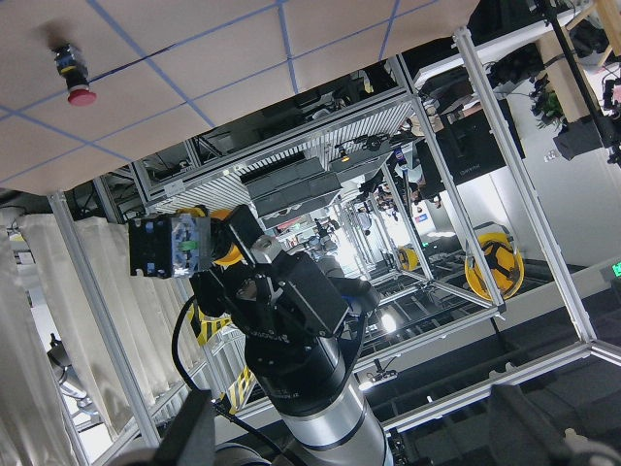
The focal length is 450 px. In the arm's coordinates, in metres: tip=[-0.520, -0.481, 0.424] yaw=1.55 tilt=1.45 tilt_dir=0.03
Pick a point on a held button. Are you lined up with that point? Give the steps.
Held button: pixel (179, 249)
Going straight down, the gripper lands: above the picture
Offset right in the picture ≈ -0.076 m
Offset up in the picture ≈ -0.165 m
Picture right, in the arm's axes = (cos(yaw), sin(yaw)) = (cos(1.55), sin(1.55)) = (0.021, 1.000)
Picture up, in the arm's axes = (-sin(yaw), cos(yaw)) = (-1.000, 0.021)
Move = offset right × picture right + offset up × picture up = -0.076 × (0.021, 1.000) + (-0.165) × (-1.000, 0.021) = (0.163, -0.079) m
Target = tip + move = (-0.520, -0.481) + (0.163, -0.079) = (-0.357, -0.560) m
Length of the move = √(0.163² + (-0.079)²) = 0.181 m
Lined up (within 0.02 m)? 0.181 ≥ 0.02, so no
